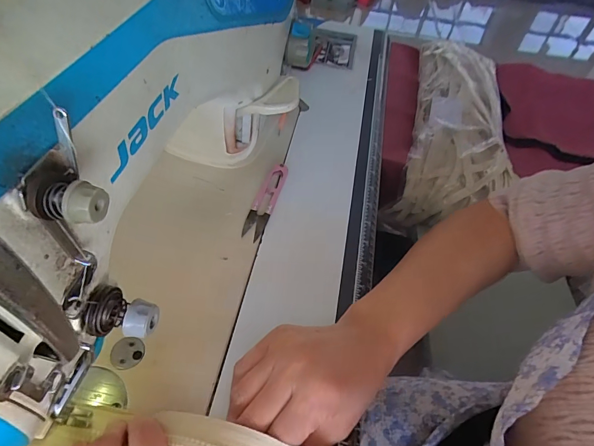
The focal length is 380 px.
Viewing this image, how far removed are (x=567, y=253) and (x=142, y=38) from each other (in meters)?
0.336

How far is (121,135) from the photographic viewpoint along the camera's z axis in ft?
0.577

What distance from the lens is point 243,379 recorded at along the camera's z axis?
0.240 m

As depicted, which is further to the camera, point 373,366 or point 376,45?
point 376,45

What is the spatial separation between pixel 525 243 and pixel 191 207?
308 mm

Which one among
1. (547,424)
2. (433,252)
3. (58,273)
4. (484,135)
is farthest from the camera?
(484,135)

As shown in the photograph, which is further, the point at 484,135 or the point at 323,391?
the point at 484,135

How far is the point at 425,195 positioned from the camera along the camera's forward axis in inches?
26.91

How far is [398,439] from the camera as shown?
15.98 inches

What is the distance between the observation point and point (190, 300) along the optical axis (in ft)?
1.054

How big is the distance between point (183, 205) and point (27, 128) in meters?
0.244

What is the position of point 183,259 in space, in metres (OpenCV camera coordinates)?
(-0.103, 0.033, 0.341)

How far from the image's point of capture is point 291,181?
1.353 ft

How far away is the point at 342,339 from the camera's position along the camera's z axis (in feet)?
0.840

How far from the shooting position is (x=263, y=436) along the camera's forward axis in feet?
0.697

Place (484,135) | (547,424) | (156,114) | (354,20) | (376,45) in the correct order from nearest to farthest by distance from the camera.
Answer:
(156,114), (547,424), (376,45), (484,135), (354,20)

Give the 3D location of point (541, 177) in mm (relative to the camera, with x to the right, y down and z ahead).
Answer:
(218, -41, 336)

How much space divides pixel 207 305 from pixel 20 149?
0.714 feet

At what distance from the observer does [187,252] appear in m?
0.345

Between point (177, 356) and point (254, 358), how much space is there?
0.255 ft

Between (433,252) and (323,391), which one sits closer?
(323,391)

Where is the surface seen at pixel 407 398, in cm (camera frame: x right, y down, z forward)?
(12.8, 20.1, 43.2)

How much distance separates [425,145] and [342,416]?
0.580 metres
